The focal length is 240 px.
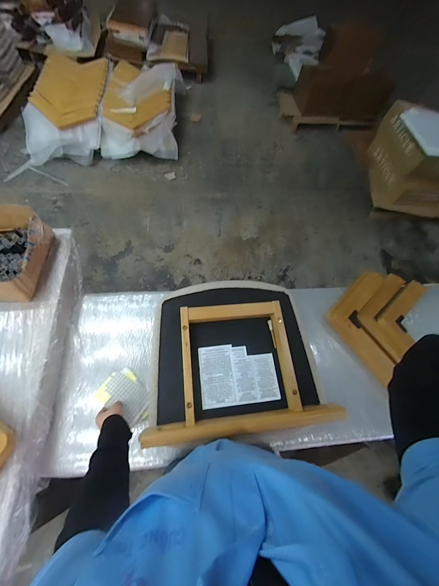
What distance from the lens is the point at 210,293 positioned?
2.423 feet

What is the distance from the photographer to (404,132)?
6.776 ft

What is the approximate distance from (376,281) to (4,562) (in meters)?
1.286

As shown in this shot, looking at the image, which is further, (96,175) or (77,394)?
(96,175)

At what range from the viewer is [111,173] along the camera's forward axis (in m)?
2.112

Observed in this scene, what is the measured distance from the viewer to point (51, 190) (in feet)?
6.311

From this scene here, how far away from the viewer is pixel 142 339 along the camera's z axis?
2.514 ft

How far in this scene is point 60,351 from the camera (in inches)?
27.70

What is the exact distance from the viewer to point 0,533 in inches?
20.14

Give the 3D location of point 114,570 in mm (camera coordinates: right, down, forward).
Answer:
(-80, 209, 179)

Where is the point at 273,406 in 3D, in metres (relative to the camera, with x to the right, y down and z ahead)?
(0.146, 0.303, 0.635)

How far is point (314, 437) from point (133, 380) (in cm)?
59.7

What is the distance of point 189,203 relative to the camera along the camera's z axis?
2006 millimetres

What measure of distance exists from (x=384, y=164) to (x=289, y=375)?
2.508 m

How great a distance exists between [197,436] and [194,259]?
136.9cm

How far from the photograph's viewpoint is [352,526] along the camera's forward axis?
0.191 meters

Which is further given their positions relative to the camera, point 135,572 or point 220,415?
point 220,415

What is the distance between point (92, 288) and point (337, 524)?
5.618 ft

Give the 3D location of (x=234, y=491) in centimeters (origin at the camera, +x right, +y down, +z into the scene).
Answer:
(1.5, 19.7, 23.5)

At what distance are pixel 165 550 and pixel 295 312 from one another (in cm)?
64.6

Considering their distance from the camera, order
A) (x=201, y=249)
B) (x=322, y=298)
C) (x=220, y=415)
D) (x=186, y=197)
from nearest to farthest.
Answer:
(x=220, y=415), (x=322, y=298), (x=201, y=249), (x=186, y=197)

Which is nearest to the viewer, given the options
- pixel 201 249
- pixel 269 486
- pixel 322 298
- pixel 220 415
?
pixel 269 486

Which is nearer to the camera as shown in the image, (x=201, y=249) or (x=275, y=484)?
(x=275, y=484)
